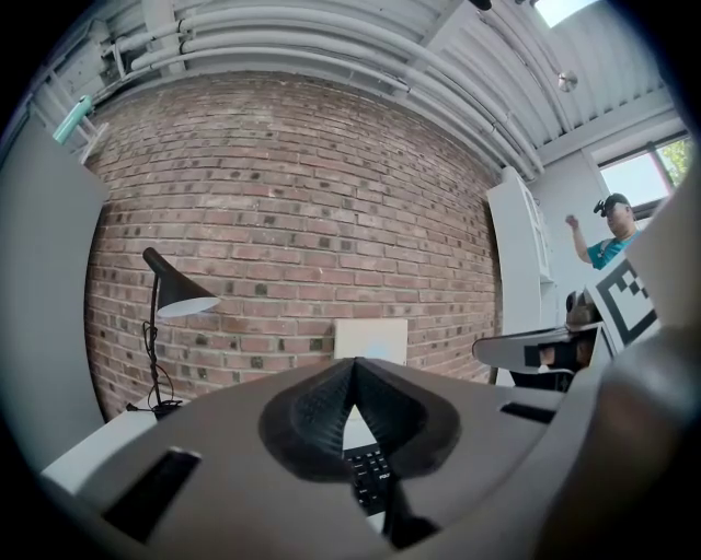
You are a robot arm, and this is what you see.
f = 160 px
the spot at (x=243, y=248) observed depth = 47.0 cm
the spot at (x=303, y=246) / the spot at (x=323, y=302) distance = 19.9 cm
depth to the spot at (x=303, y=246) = 53.8 cm
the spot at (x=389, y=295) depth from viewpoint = 62.8 cm
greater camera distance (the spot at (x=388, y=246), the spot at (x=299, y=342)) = the spot at (x=388, y=246)
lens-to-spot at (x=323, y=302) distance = 54.2 cm
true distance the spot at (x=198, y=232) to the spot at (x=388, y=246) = 68.9 cm
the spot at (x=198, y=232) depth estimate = 42.0 cm
